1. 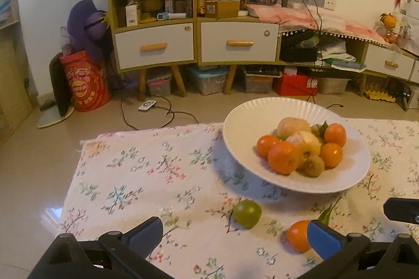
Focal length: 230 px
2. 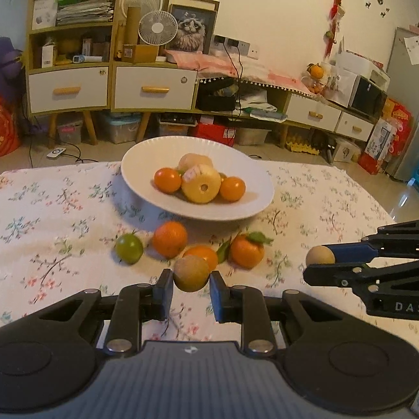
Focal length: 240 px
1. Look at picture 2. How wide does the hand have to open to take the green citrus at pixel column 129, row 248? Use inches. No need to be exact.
1
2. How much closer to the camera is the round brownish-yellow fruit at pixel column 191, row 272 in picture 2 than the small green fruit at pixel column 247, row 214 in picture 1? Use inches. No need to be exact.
3
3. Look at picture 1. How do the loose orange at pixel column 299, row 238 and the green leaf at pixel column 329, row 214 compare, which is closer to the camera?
loose orange
